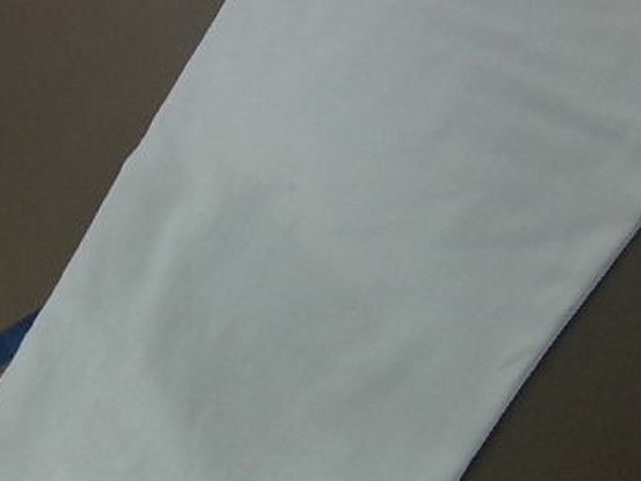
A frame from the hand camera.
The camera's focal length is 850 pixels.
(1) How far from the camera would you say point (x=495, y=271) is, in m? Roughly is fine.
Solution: 0.27 m
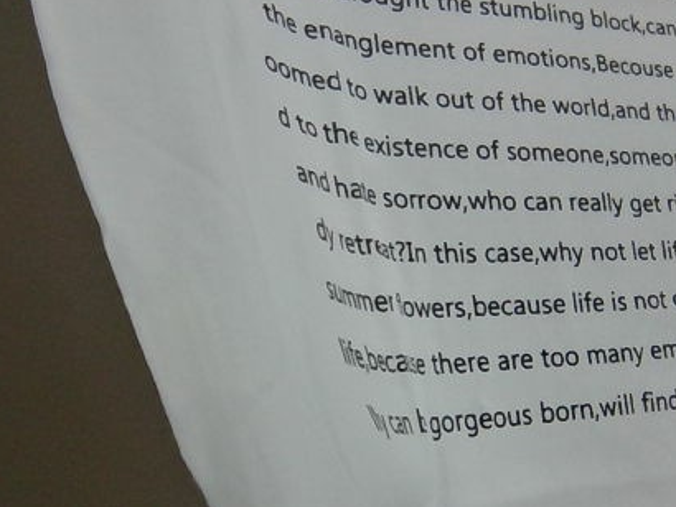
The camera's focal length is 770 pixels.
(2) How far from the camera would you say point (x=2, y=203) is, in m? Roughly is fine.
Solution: 0.26 m
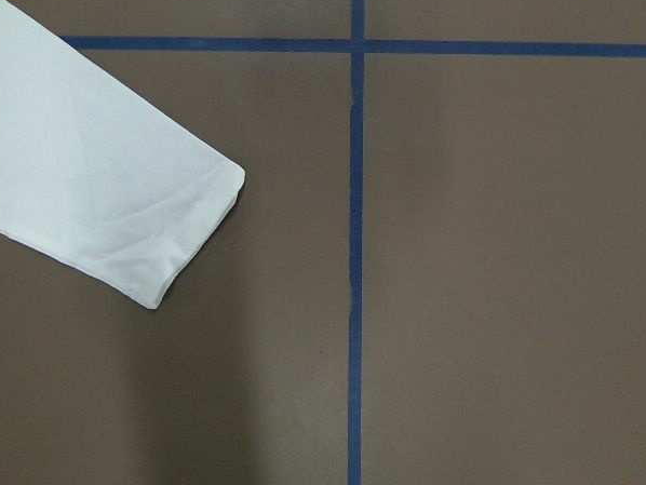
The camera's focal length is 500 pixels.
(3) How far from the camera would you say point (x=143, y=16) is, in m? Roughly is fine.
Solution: 0.37 m
